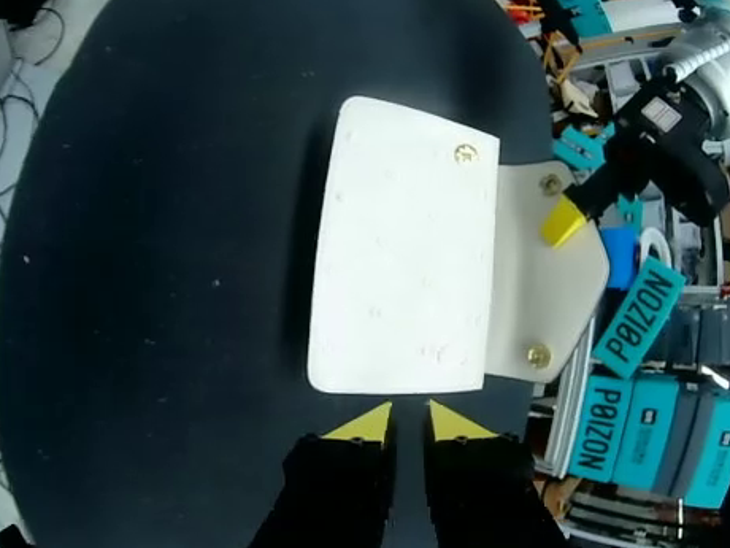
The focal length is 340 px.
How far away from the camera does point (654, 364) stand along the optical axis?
87.2 centimetres

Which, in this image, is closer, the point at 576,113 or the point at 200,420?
the point at 200,420

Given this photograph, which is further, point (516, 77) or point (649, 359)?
point (649, 359)

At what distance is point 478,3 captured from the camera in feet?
1.392

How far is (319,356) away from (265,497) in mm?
145

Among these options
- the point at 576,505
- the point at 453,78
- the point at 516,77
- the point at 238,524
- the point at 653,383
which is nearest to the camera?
the point at 238,524

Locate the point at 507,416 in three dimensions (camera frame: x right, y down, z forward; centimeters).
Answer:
(21.9, 22.8, 46.3)

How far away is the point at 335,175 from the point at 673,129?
0.827 ft

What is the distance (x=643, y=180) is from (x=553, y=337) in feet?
0.499

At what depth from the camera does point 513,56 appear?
49.4cm

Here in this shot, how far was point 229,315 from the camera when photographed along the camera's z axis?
218mm

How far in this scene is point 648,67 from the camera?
75.30 inches

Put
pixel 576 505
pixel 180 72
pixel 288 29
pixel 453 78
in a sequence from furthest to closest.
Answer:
1. pixel 576 505
2. pixel 453 78
3. pixel 288 29
4. pixel 180 72

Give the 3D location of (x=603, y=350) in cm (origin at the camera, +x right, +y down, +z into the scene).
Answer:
(69.2, 22.6, 78.5)

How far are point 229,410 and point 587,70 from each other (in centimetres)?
389.9

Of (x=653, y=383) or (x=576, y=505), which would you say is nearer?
(x=653, y=383)

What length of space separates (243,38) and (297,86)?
0.065 metres

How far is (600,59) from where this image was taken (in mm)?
2233

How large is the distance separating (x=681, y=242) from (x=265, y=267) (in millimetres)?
2813

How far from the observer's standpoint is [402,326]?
21.5 centimetres

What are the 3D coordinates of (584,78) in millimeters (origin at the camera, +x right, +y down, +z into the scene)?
(2236, -2115, 2547)

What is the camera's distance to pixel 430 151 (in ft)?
0.731

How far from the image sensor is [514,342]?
0.824 feet
